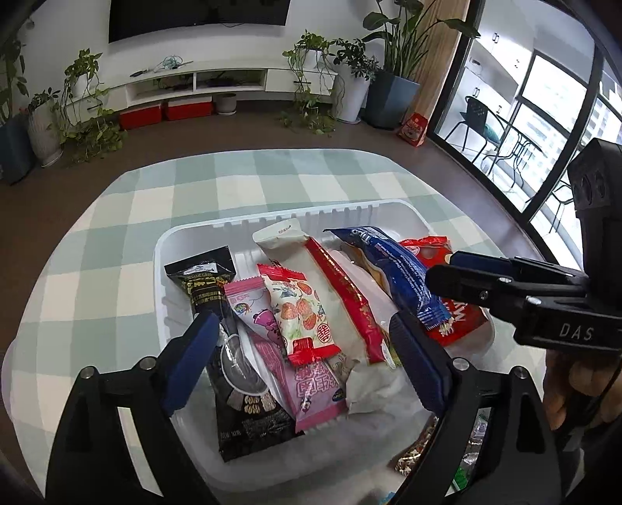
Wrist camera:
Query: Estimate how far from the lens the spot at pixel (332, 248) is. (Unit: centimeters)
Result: Roughly 23.8 cm
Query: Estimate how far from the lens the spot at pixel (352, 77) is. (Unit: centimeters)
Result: Roughly 149.1 cm
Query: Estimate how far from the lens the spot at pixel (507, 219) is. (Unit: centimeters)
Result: Roughly 156.0 cm
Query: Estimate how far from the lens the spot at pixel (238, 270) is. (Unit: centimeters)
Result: Roughly 21.3 cm
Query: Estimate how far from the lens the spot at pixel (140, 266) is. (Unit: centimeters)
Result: Roughly 19.4 cm
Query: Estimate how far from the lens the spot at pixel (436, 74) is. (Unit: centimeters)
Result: Roughly 157.9 cm
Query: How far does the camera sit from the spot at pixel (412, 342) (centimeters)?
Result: Roughly 8.0 cm
